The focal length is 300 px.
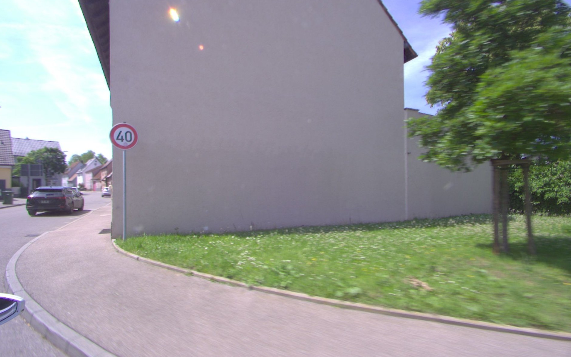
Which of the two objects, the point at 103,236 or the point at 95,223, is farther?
the point at 95,223

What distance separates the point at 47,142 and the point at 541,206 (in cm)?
7453

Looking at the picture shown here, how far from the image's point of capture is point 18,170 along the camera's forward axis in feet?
146

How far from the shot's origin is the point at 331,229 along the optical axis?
8.94m

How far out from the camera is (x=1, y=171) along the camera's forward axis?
3609 cm

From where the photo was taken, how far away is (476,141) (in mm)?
4733

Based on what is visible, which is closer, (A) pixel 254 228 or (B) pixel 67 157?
(A) pixel 254 228

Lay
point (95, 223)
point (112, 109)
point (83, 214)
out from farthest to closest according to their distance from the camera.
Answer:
point (83, 214)
point (95, 223)
point (112, 109)

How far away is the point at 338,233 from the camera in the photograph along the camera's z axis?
7.60 metres

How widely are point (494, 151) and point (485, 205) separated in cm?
1309

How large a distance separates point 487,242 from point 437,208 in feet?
21.3

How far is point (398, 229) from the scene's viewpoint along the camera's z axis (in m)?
8.67

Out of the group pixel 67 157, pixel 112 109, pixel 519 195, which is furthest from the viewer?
pixel 67 157

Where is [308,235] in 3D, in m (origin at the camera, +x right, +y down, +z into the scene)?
(0.57, 1.37, 7.34)

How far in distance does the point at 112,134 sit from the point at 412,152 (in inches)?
410

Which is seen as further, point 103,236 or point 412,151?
point 412,151

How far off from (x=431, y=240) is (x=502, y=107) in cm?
328

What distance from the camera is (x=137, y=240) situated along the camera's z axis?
649cm

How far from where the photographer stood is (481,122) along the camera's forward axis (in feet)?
14.2

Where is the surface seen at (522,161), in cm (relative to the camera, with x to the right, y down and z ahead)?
(402, -28, 500)

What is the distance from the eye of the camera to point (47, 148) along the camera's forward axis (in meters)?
53.0

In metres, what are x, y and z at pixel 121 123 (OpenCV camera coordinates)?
(-3.83, -1.24, 6.98)

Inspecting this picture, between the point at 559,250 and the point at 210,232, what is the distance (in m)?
7.78
